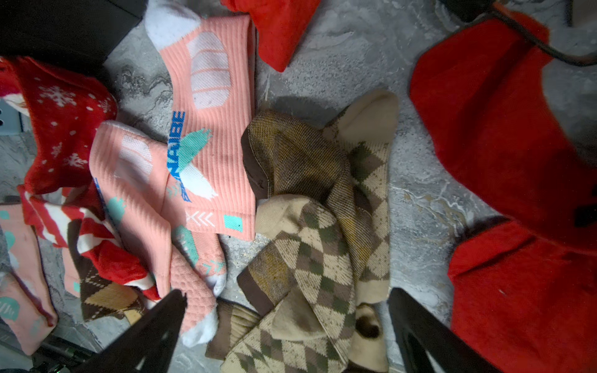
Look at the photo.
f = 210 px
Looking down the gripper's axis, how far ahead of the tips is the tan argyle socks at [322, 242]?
About 5.9 cm
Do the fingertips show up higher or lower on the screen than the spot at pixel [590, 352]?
Higher
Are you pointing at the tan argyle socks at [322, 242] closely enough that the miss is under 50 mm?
Yes
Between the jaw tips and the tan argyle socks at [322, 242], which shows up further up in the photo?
The tan argyle socks at [322, 242]
